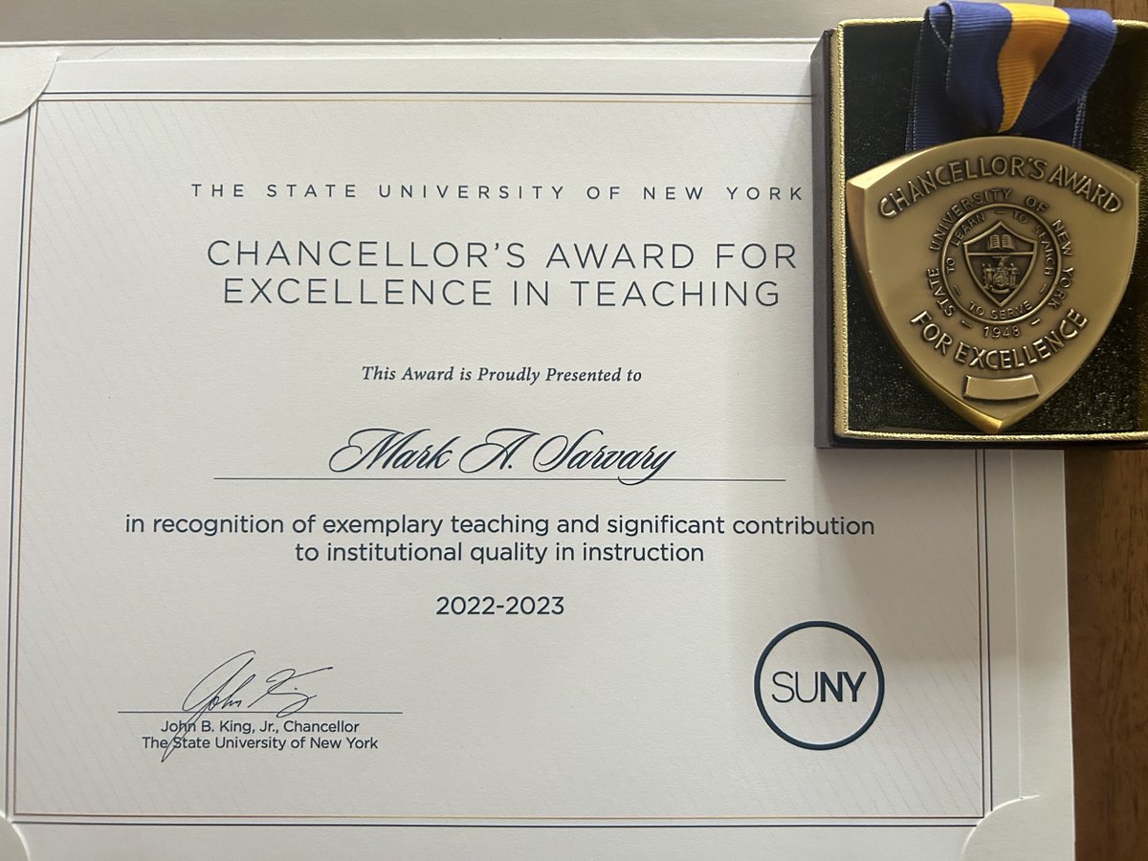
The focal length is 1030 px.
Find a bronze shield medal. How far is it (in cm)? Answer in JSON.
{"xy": [994, 265], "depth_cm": 26.1}
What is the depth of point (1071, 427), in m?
0.262
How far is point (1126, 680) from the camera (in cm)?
27.5
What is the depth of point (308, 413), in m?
0.276
